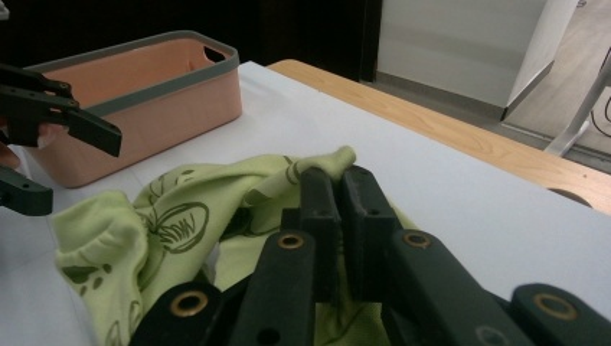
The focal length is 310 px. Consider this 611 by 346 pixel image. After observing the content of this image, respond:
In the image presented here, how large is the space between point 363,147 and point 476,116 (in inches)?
58.39

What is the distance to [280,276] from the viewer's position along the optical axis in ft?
0.200

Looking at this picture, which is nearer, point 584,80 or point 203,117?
point 203,117

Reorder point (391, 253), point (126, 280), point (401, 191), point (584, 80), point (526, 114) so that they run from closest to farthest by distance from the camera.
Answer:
point (391, 253)
point (126, 280)
point (401, 191)
point (526, 114)
point (584, 80)

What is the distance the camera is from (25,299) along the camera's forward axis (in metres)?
0.253

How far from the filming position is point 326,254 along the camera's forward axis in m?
0.080

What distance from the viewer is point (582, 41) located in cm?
231.0

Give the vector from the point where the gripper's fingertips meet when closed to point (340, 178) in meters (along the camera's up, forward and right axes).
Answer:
(0.004, 0.011, 0.005)

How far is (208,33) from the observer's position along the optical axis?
129.4cm

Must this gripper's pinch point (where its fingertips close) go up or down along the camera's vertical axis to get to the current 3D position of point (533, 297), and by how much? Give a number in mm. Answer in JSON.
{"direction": "down", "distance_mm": 17}

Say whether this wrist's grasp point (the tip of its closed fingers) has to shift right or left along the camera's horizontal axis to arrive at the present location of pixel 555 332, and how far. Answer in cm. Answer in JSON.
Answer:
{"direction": "right", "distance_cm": 3.2}

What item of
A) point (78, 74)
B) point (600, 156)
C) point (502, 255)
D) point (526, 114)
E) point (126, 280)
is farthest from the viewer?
point (526, 114)

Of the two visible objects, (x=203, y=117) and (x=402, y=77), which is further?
(x=402, y=77)

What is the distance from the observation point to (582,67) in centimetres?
197.9

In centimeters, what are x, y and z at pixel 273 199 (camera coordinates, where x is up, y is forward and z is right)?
(-1.4, 15.7, -1.6)

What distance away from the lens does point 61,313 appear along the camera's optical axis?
0.242 m

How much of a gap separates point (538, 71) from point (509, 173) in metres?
1.825

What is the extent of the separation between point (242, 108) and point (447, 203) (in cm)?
31.5

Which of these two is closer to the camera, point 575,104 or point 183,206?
point 183,206

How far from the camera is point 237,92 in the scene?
433 mm

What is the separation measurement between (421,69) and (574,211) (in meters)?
1.627

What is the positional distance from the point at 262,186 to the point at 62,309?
21.8 cm

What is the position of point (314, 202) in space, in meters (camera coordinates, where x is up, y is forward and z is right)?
(-0.008, 0.088, 0.003)

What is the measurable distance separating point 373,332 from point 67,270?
180 mm

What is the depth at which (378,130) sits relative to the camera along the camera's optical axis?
412mm

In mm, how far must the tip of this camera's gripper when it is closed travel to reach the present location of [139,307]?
121

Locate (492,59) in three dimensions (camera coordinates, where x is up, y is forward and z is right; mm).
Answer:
(528, 1459, 879)
